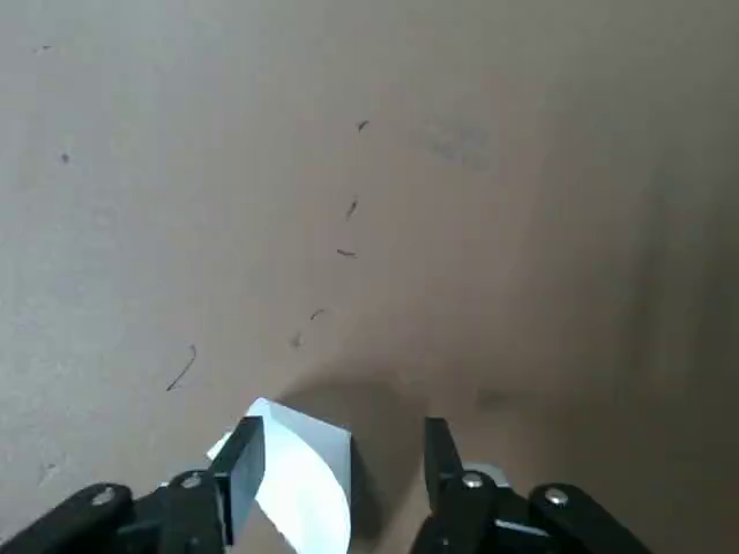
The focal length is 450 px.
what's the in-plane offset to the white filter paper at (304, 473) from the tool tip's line 15 mm left / 15 mm down
